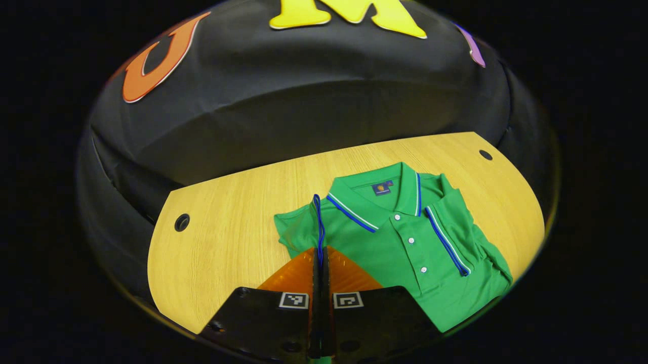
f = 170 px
Q: Find the depth of the green polo shirt at (405, 243).
A: 45.6 centimetres
B: 29.0 centimetres
C: 18.4 centimetres
D: 11.7 centimetres
A: C
Q: So how far away from us is the wooden table at (228, 243) in this picture?
A: 14.0 centimetres
B: 22.2 centimetres
A: B
Q: what is distance between the green polo shirt at (405, 243) and the point at (412, 171)
A: 15.6 centimetres
B: 33.4 centimetres
A: A
